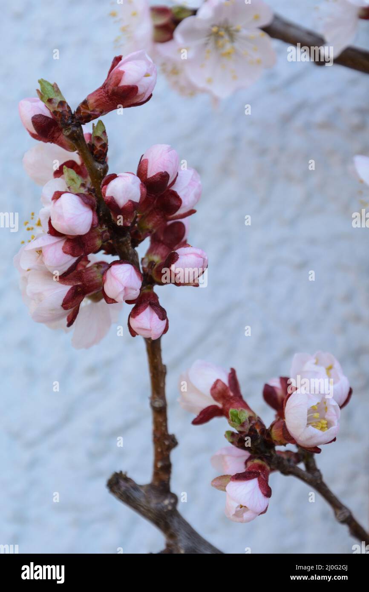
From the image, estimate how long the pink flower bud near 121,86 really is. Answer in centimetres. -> 2.4
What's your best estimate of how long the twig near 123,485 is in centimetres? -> 12.5
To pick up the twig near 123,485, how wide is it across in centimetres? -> 0.4
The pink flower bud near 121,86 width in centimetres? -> 1.1
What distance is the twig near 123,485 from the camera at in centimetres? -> 26.5
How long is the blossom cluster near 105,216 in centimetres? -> 7.0
